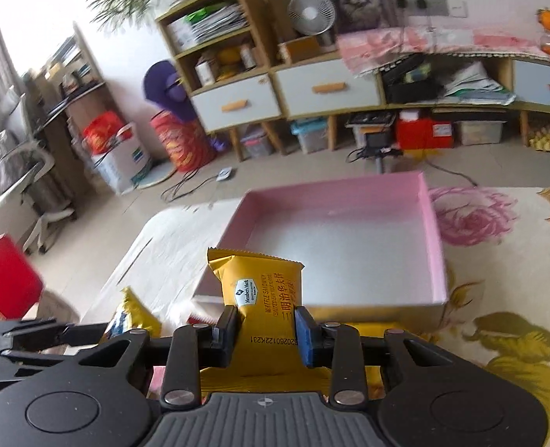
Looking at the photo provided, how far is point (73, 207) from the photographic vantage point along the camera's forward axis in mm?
1841

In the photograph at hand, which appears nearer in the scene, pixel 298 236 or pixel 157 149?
pixel 298 236

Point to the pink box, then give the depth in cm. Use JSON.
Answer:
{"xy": [435, 241], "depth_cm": 25.9}

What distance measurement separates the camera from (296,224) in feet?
1.319

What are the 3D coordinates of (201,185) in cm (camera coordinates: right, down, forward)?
(-34.6, -18.1, 133.7)

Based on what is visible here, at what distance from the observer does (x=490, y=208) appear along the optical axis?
1.019 ft

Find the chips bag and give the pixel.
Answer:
(133, 315)

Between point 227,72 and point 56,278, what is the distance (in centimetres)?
135.6

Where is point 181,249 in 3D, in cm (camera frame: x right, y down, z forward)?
(-15.0, 4.1, 45.0)

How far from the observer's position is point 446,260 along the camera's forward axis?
0.926ft

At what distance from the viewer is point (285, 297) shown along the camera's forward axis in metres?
0.143

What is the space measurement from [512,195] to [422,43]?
76.3 centimetres

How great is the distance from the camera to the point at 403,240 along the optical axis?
1.047 ft

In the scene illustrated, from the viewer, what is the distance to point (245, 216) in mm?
414

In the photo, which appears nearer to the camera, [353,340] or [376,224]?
[353,340]

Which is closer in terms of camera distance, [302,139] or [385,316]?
[385,316]

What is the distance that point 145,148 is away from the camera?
68.69 inches

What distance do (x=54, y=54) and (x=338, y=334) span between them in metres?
2.465

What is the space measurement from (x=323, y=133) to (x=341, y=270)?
972 mm

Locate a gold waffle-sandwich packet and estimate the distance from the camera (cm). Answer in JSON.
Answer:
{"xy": [261, 284], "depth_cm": 14.6}
